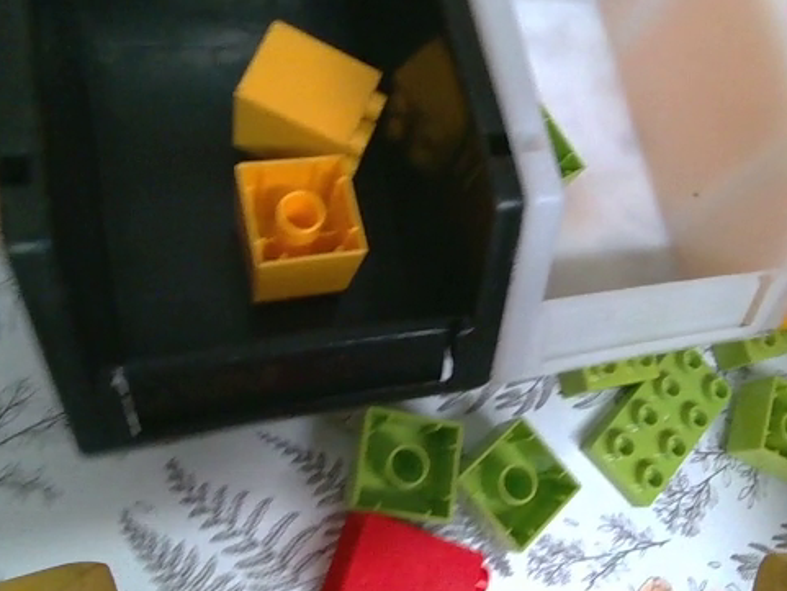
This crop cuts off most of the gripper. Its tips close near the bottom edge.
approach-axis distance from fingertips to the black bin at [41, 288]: 5.8 centimeters
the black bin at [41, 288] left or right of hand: left
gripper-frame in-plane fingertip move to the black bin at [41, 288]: 8.3 centimeters to the left, 2.6 centimeters up
